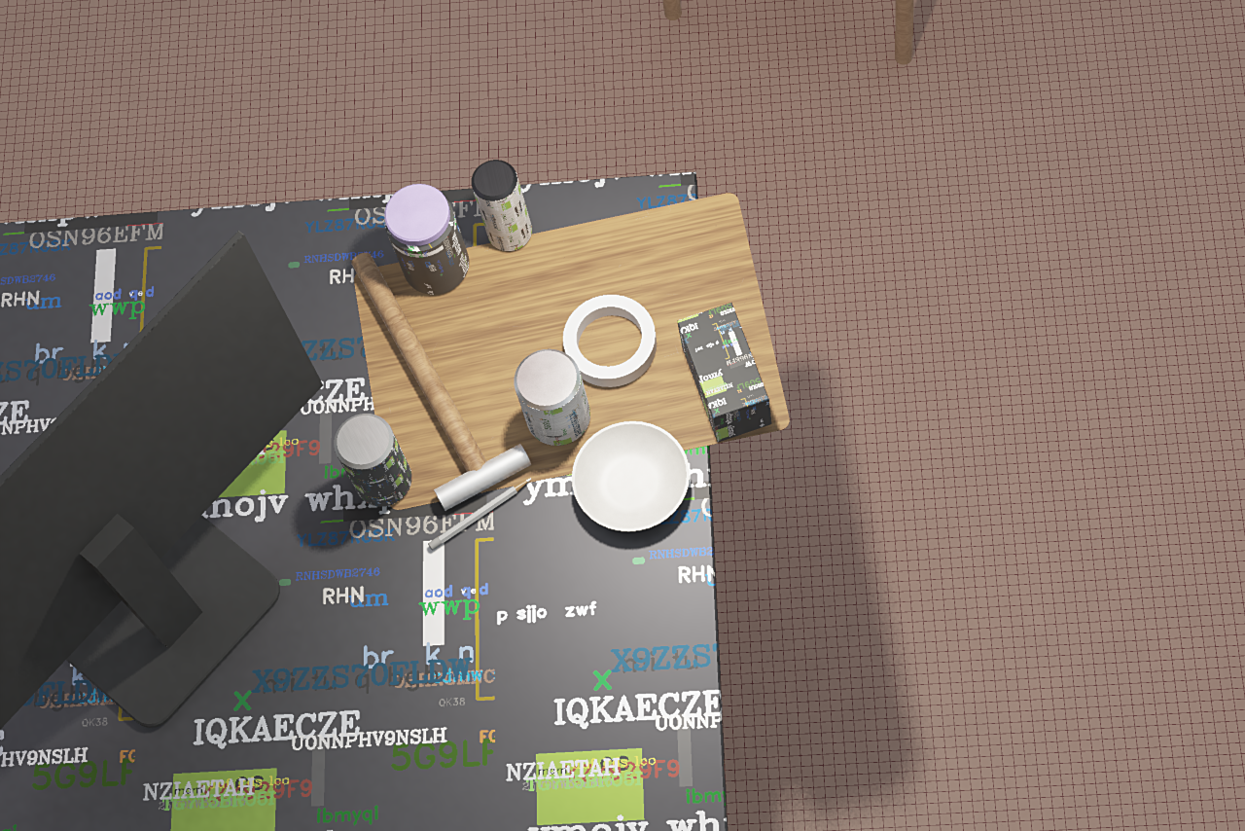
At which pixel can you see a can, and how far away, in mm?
(552, 397), 2624 mm

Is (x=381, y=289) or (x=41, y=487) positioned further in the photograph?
(x=381, y=289)

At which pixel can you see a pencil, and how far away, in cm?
[476,515], 268.8 cm

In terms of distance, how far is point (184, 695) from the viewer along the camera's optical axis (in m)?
2.64

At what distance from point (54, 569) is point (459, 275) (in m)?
0.63

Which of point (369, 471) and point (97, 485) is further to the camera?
point (369, 471)

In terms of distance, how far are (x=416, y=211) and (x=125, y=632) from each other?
22.51 inches

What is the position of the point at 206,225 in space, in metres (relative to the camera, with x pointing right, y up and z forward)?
(-0.500, 0.229, 2.880)

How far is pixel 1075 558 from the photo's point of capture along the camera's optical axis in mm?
3441

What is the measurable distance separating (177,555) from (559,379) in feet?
1.58

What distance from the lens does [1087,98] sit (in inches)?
146.91

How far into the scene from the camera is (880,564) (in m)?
3.47

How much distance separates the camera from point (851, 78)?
3.79 metres

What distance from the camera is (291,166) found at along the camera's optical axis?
12.546ft

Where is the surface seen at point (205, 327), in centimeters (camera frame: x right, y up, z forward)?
(-41.0, 8.7, 235.6)

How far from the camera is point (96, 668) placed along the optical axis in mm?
2660

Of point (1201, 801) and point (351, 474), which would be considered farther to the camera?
point (1201, 801)

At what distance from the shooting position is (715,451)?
3.56 meters

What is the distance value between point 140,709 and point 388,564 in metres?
0.31
